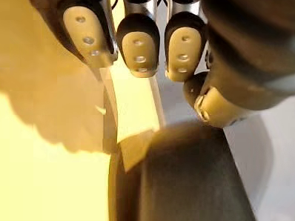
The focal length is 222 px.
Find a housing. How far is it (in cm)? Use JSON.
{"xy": [181, 198], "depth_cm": 11.5}
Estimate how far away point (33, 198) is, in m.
0.075
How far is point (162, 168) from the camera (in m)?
0.129
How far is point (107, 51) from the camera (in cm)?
11.6
